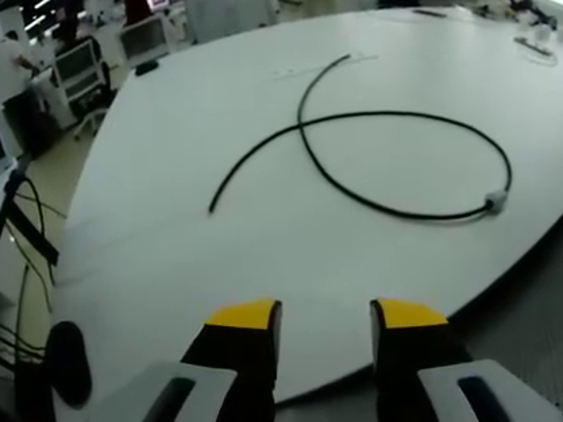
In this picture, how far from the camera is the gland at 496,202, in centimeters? 26.1
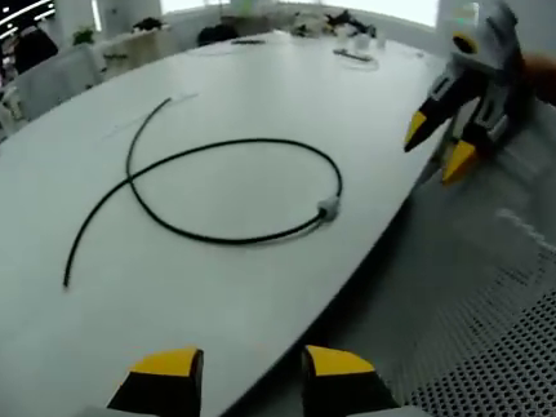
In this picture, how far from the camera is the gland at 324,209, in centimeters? 33.2
